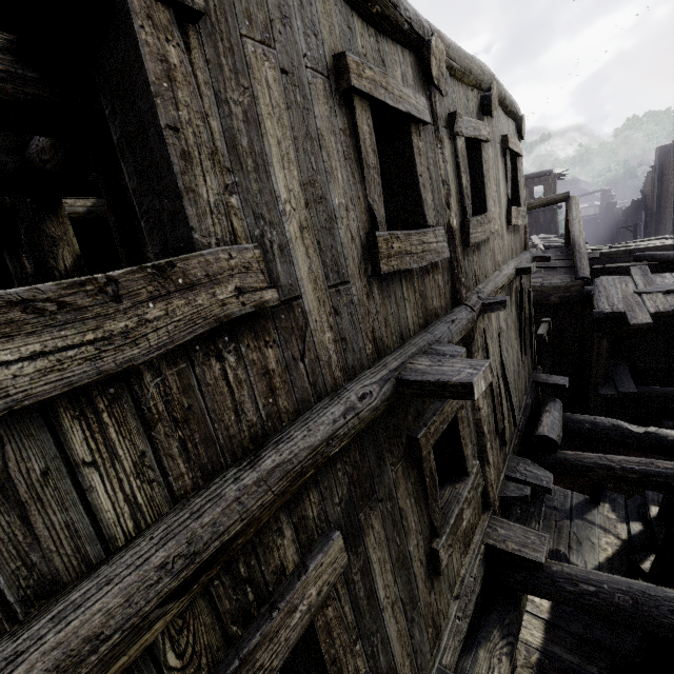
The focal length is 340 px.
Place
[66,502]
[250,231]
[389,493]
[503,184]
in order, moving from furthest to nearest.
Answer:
[503,184], [389,493], [250,231], [66,502]

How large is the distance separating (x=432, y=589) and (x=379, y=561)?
1.09 meters

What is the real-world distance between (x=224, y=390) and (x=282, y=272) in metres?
0.67

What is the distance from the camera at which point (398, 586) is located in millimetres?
2568

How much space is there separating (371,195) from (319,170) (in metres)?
0.54

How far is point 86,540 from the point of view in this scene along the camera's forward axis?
41.4 inches

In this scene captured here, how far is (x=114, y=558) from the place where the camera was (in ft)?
3.54

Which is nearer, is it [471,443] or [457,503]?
[457,503]

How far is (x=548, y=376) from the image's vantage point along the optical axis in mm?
7633

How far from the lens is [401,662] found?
255 centimetres

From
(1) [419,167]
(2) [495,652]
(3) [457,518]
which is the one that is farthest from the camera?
(2) [495,652]

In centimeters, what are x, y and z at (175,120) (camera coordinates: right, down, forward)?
(-62, -83, 129)

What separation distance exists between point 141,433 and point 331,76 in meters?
2.31

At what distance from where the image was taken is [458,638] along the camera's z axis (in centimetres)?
326

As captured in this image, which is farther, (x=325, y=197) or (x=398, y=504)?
(x=398, y=504)

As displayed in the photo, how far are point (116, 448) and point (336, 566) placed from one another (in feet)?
4.49

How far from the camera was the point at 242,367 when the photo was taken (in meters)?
1.54

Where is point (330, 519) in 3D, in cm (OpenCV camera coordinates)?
(-4, 107, 197)

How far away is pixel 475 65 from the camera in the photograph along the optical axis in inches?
165

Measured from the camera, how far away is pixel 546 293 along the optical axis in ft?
43.3

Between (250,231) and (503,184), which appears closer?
(250,231)

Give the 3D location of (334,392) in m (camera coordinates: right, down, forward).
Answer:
(-0.02, 0.33, 2.02)

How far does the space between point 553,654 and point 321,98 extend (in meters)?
8.00
